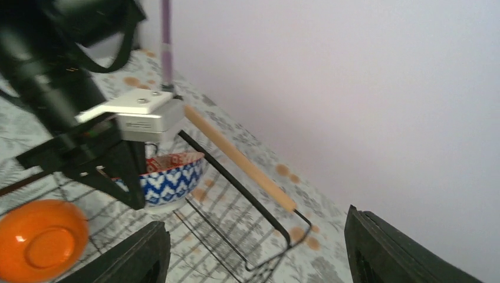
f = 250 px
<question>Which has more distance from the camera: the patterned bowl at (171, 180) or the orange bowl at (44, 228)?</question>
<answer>the orange bowl</answer>
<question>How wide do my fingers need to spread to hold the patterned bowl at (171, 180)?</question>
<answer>6.8 cm</answer>
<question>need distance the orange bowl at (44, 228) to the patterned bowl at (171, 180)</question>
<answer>21.4 cm</answer>
